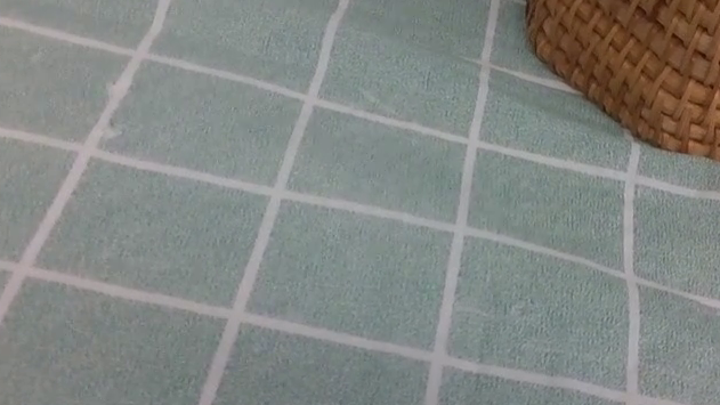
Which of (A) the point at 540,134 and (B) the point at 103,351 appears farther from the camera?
(A) the point at 540,134

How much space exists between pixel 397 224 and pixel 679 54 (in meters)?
0.09

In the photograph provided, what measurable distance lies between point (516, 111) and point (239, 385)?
0.13 metres

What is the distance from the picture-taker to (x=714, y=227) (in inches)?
11.16

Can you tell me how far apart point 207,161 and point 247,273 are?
38 mm

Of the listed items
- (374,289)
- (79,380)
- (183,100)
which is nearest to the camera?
(79,380)

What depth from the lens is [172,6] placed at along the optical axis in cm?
31.3

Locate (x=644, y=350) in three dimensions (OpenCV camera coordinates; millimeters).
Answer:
(70, 37, 250)

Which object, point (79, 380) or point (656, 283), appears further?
point (656, 283)

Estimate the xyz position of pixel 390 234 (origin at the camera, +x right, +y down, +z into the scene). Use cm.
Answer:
(0.8, 0.8, 26.4)

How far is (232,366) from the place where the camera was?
0.23m

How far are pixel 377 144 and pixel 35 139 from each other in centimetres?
8.6

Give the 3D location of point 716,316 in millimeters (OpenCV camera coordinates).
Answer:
(93, 30, 261)

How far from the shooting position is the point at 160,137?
276mm

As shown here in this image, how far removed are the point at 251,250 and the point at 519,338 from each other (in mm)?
68

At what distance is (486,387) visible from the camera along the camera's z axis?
0.774ft

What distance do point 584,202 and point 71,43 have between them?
0.15 m

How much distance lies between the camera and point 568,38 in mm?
311

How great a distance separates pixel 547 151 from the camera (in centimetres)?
29.6

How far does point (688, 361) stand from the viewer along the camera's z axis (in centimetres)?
24.9

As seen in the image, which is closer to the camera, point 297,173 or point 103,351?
point 103,351

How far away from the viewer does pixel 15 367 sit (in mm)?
224

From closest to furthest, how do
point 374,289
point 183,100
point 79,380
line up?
1. point 79,380
2. point 374,289
3. point 183,100
